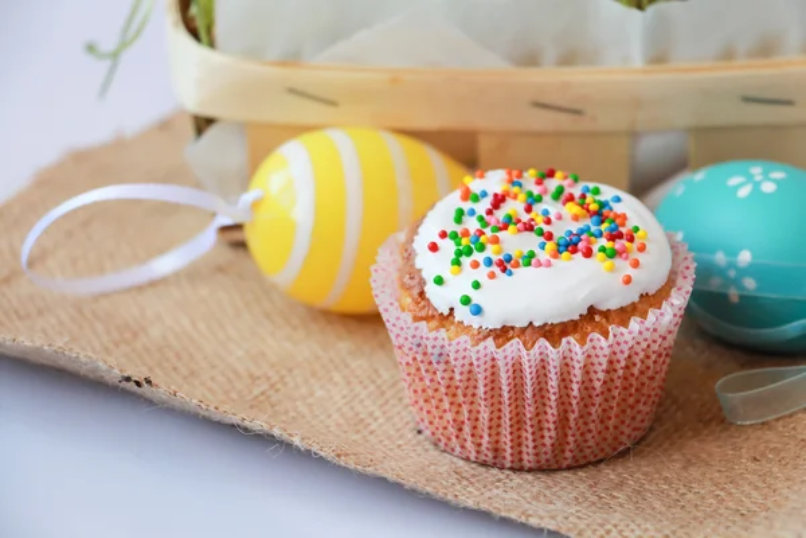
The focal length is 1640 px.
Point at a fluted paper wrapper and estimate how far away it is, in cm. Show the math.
Position in the image: (533, 381)
Endpoints: (405, 378), (662, 383)
Apparent size = √((662 - 405)² + (383 - 378)²) = 257 px
Actual size ≈ 5.6 cm
Depth = focal length · actual size / apparent size = 1640 · 5.6 / 257 = 35.7 cm
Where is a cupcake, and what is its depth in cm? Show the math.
Position in the image: (533, 318)
Endpoints: (383, 318), (681, 315)
Apparent size = √((681 - 383)² + (318 - 315)²) = 298 px
Actual size ≈ 6.5 cm
Depth = focal length · actual size / apparent size = 1640 · 6.5 / 298 = 35.8 cm
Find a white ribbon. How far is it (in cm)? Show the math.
Position in the image: (153, 264)
Endpoints: (24, 266), (261, 197)
Apparent size = √((261 - 24)² + (266 - 197)²) = 247 px
Actual size ≈ 6.4 cm
Depth = focal length · actual size / apparent size = 1640 · 6.4 / 247 = 42.5 cm
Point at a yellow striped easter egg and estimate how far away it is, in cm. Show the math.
Position in the image: (341, 209)
Endpoints: (263, 271), (425, 144)
Apparent size = √((425 - 263)² + (271 - 144)²) = 206 px
Actual size ≈ 5.1 cm
Depth = focal length · actual size / apparent size = 1640 · 5.1 / 206 = 40.6 cm
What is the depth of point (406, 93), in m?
0.42
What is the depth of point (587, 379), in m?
0.35
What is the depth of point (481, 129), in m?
0.43
